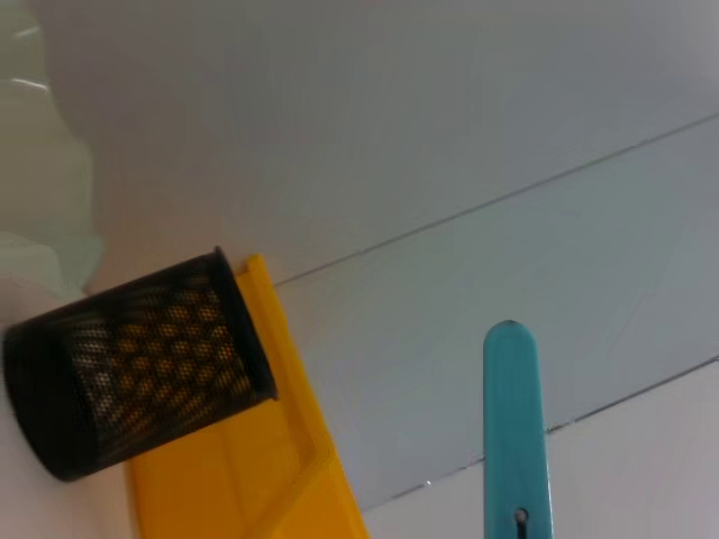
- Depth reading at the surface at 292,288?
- 54.8 cm
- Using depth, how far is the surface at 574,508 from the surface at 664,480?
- 10.8 cm
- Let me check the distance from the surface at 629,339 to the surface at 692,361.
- 14.1 cm
